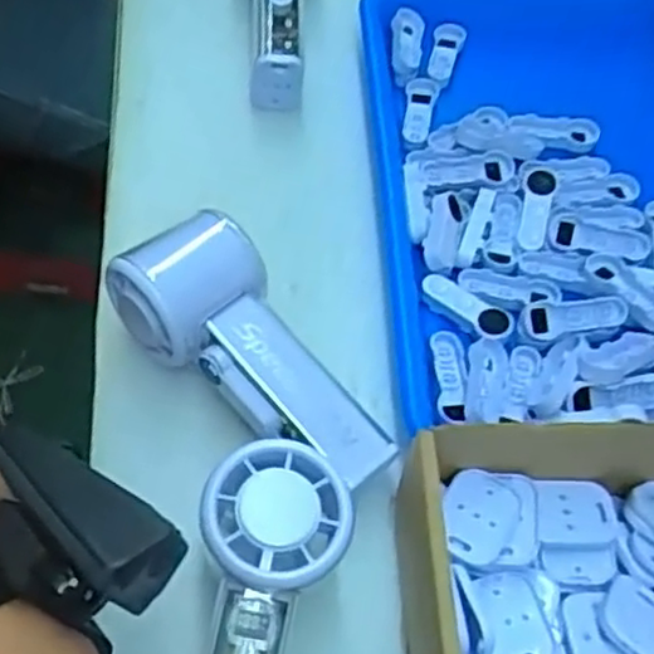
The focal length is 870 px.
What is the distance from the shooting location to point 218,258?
39.5 cm

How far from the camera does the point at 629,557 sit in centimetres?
37.1

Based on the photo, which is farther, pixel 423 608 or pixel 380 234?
pixel 380 234

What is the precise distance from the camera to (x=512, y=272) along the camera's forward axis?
0.462 m

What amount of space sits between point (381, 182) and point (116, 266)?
0.586 ft

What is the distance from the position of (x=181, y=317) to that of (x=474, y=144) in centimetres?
20.4

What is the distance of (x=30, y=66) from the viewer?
2.738 ft

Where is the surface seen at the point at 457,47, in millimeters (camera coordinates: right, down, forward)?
(80, -173, 554)

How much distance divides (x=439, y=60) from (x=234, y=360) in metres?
0.268

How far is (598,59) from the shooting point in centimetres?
58.9

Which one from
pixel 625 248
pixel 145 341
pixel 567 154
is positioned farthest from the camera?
pixel 567 154

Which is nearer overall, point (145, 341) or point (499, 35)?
point (145, 341)

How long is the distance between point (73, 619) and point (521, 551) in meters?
0.182

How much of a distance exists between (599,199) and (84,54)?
1.740 feet

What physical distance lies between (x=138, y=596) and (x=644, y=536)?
221mm

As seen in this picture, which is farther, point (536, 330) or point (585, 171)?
point (585, 171)

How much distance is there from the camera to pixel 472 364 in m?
0.428

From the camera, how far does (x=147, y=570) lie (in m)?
0.255

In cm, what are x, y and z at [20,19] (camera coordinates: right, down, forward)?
(-29.4, -29.5, 82.2)

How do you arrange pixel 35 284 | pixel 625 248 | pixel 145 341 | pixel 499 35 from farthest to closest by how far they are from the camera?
1. pixel 35 284
2. pixel 499 35
3. pixel 625 248
4. pixel 145 341

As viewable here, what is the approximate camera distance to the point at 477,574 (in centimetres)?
35.0

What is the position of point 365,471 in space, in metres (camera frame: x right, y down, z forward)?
(0.016, 0.062, 0.377)

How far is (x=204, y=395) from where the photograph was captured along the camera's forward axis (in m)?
0.407
